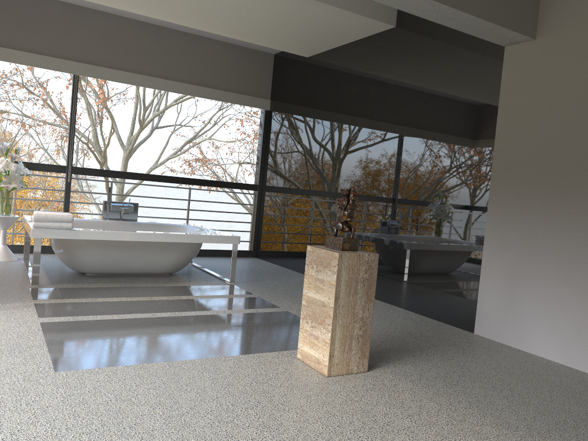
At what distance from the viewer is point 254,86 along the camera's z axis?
7.32m

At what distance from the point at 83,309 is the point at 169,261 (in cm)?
153

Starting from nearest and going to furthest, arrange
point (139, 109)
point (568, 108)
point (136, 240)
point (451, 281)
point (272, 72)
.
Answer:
point (568, 108) < point (451, 281) < point (136, 240) < point (272, 72) < point (139, 109)

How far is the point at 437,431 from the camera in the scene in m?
2.28

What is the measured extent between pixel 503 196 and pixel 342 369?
203 centimetres

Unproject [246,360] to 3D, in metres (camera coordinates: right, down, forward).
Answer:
(-0.28, 0.85, 2.98)

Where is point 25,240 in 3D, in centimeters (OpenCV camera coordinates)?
(-289, 27, 549)

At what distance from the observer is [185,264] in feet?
17.9

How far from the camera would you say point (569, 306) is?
3.48 metres

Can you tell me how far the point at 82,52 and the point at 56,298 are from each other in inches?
135

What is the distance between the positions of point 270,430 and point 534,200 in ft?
8.74

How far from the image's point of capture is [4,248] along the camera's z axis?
5477 millimetres

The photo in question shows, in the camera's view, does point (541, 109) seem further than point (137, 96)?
No

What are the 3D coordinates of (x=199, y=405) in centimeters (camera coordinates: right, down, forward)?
(-43, 87, 232)

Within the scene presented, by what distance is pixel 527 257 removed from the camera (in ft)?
12.4

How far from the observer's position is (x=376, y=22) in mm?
5099

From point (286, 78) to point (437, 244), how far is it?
3.62 metres

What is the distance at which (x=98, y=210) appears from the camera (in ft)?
64.3

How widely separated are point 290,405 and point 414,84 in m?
3.50

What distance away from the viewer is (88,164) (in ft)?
25.6

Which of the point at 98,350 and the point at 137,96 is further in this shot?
the point at 137,96

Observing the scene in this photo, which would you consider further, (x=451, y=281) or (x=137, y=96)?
(x=137, y=96)

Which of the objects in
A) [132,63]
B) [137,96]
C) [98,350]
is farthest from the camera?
[137,96]
